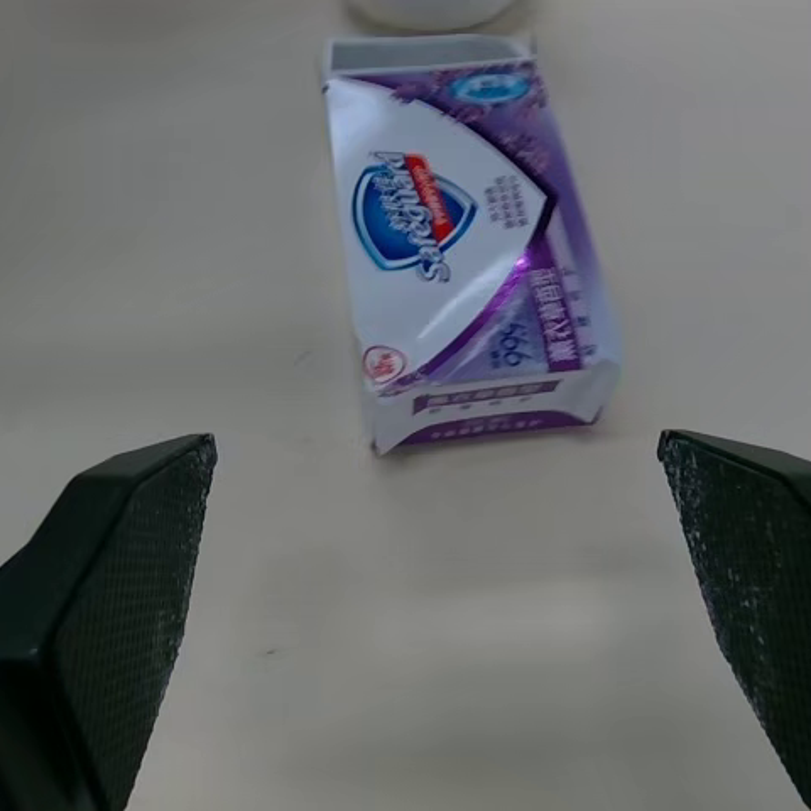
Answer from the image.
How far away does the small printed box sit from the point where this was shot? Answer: 0.148 metres.
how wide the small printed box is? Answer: 0.059 metres.
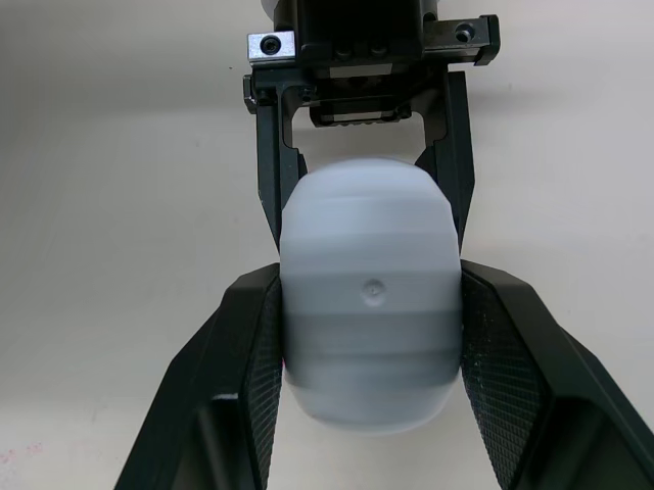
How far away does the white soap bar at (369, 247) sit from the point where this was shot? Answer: 0.082 metres.
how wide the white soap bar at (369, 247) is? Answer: 0.038 metres.
